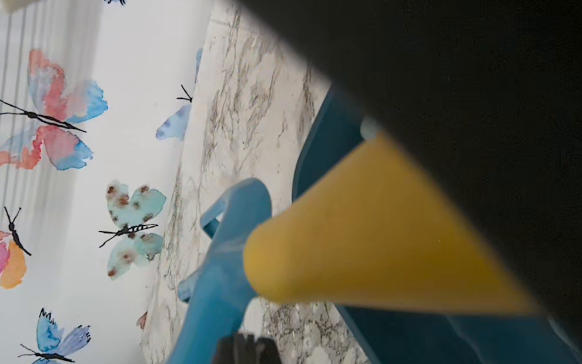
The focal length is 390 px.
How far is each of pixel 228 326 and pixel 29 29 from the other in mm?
478

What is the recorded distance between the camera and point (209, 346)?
0.101 m

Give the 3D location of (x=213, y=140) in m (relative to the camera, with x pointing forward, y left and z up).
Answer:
(0.484, 0.098, 0.049)

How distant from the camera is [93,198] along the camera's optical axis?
53.7 centimetres

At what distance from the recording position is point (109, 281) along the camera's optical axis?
598 millimetres

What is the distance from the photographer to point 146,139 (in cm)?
54.9

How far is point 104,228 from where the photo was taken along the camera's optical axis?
1.850 feet

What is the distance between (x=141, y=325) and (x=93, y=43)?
434 millimetres

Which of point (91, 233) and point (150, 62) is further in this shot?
point (91, 233)

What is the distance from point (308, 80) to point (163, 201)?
1.138 feet

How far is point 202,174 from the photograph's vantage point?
0.508m

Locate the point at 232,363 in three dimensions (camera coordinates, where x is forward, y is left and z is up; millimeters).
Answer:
(84, 12, -34)

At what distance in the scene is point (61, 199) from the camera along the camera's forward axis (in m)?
0.513

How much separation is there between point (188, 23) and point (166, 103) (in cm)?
11.0

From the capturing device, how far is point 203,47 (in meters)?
0.514

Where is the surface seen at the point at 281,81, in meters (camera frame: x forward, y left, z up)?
(0.381, 0.011, 0.093)

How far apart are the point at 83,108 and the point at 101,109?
2.2 centimetres

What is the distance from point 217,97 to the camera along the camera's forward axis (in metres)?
0.476

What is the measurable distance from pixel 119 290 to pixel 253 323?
12.04 inches
